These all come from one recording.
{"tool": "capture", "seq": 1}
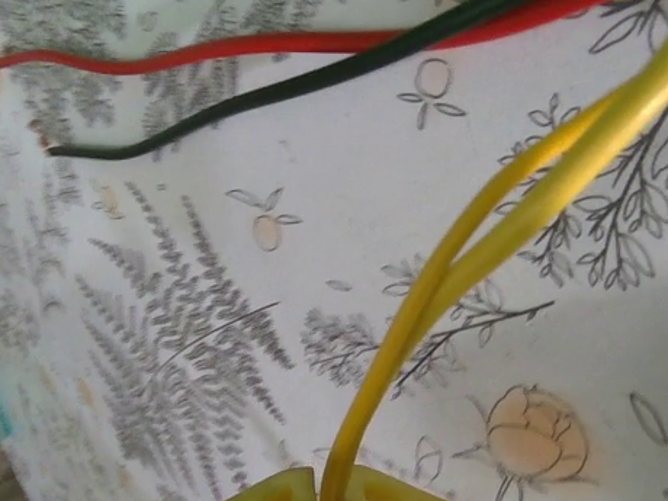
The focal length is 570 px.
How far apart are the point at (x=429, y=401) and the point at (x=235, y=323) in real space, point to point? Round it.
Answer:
6cm.
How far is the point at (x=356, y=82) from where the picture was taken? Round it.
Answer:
9cm.
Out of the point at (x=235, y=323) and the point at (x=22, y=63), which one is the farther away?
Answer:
The point at (x=22, y=63).
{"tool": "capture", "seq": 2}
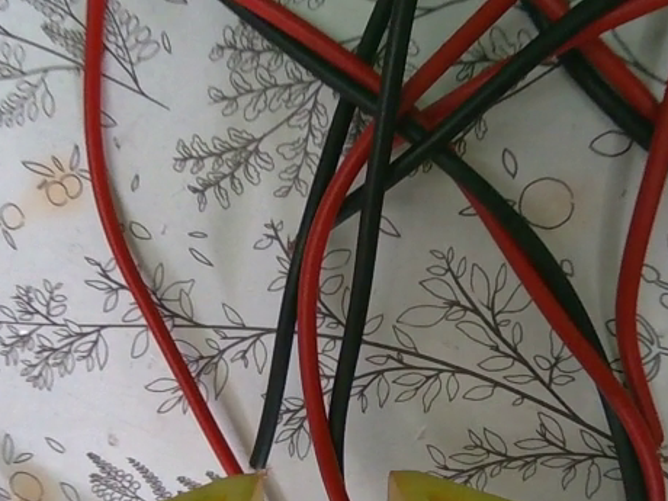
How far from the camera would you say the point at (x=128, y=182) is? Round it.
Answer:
11cm.
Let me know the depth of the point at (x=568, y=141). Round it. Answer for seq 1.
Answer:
7cm.
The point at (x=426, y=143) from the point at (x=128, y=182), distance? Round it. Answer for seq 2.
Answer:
6cm.
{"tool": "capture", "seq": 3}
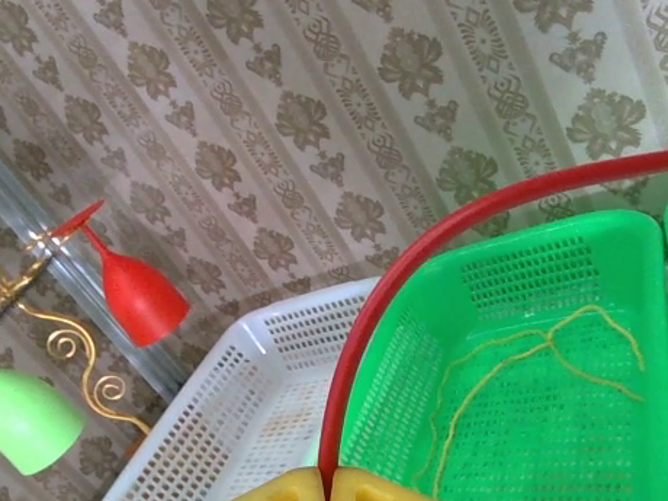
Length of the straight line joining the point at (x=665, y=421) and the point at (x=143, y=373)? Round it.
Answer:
85cm.
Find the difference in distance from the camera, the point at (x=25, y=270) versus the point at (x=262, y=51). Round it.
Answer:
25cm.
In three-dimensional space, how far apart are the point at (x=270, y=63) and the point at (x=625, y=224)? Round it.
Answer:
39cm.
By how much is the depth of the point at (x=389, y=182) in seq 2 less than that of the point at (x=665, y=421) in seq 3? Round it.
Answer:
23cm.
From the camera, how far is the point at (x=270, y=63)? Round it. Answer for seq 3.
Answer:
62cm.
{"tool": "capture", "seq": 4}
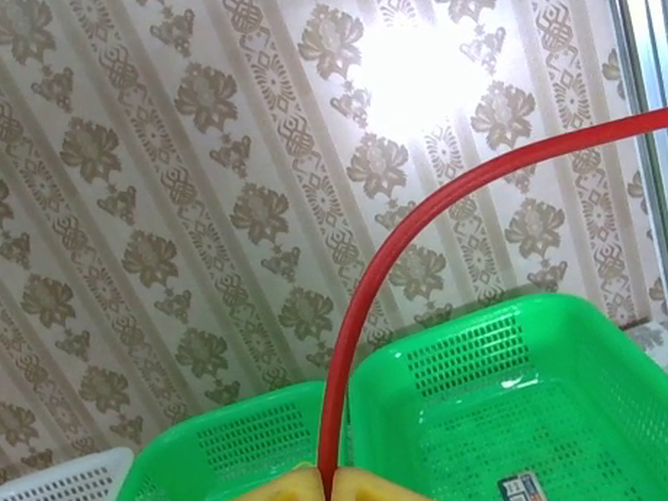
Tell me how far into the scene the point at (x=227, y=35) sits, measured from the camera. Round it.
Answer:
58cm.
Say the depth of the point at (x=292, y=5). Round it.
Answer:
57cm.
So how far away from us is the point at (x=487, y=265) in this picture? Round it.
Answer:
67cm.
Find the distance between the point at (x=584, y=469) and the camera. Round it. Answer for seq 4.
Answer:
51cm.
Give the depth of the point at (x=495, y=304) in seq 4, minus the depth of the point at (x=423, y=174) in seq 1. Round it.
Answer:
59cm.
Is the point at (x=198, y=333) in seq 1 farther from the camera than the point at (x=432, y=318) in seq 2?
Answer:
Yes.
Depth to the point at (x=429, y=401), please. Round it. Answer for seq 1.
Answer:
10cm.
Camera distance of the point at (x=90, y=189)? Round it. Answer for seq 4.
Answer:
63cm.
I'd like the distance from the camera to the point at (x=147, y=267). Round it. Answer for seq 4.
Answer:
66cm.
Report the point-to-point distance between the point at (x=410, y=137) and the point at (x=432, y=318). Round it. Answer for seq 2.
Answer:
3cm.
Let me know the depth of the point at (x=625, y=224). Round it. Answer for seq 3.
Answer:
51cm.
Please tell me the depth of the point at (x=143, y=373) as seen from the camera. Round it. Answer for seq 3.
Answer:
98cm.
